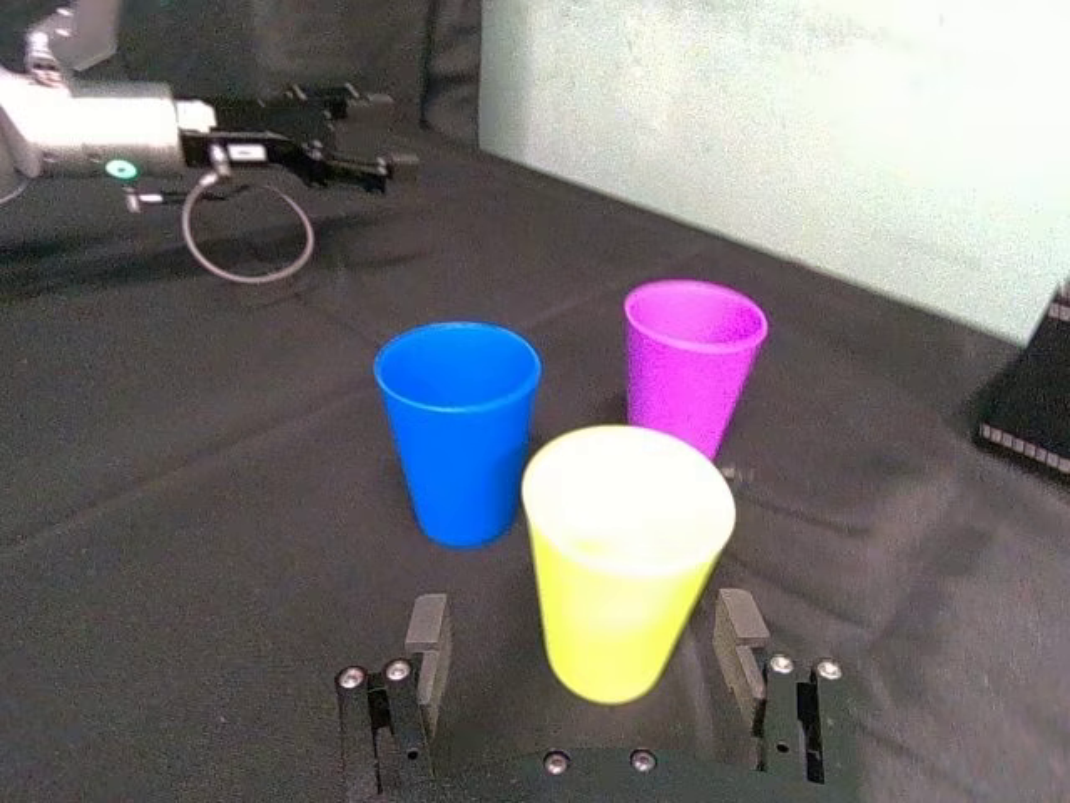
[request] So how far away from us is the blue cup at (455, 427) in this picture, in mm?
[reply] ~237 mm.
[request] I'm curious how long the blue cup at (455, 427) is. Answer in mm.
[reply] ~93 mm.
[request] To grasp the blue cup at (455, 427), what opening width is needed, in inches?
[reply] ~2.2 in.
